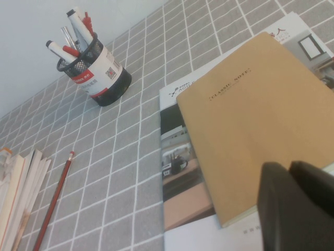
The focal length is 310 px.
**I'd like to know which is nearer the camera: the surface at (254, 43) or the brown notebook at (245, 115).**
brown notebook at (245, 115)

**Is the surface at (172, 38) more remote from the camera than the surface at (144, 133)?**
yes

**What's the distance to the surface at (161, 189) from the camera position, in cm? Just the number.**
35.4

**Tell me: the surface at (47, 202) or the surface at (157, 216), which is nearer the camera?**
surface at (157, 216)

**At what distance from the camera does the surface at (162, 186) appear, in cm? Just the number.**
35.5

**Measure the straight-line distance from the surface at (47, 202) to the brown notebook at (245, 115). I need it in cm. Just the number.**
32.7

